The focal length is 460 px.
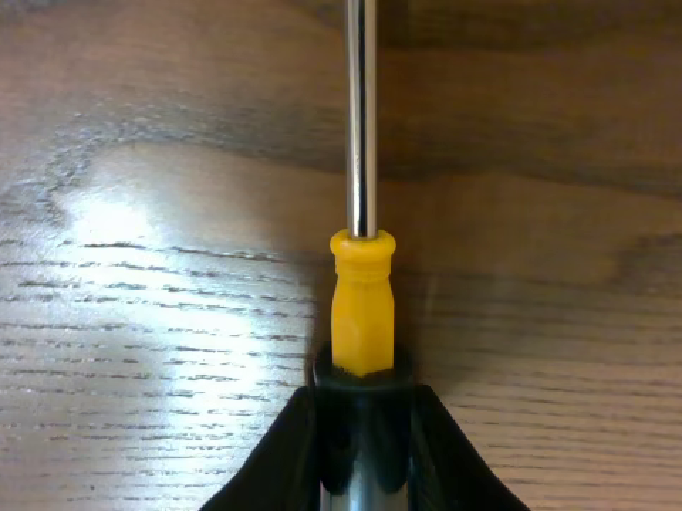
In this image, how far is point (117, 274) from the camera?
0.087 meters

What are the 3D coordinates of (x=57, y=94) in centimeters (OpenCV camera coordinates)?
(-4.4, -2.5, 7.3)

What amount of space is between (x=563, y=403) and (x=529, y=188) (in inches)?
2.05

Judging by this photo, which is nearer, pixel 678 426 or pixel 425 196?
pixel 425 196

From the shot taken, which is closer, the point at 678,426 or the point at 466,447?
the point at 466,447

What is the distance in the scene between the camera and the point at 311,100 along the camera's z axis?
7.3 centimetres

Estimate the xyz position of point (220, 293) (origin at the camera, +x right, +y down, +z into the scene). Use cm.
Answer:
(-2.3, 0.7, 8.9)

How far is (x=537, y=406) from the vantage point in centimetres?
10.0

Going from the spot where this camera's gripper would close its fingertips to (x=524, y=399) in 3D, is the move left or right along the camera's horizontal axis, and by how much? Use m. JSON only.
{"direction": "right", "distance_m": 0.037}

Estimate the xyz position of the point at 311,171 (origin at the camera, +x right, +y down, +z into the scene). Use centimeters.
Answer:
(-0.5, -1.4, 7.8)

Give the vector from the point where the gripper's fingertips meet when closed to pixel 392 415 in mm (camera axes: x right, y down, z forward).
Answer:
(6, -6, -14)

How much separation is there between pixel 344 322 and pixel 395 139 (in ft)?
0.106

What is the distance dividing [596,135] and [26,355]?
0.379ft

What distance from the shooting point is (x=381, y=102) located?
73mm

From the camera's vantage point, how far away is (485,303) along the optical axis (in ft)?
0.292

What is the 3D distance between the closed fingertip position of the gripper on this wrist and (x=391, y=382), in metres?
0.020

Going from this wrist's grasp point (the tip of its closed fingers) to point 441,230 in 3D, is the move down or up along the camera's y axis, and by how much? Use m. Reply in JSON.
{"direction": "up", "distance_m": 0.039}

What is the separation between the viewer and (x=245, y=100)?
0.073 metres

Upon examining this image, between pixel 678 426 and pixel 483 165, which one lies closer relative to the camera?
pixel 483 165

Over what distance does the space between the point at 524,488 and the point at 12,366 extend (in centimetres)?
11.9

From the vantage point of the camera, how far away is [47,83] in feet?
0.238

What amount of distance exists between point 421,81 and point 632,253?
0.169ft

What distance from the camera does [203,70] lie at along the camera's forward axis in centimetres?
7.1

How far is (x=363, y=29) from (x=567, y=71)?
33mm

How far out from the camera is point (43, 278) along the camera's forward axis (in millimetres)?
88
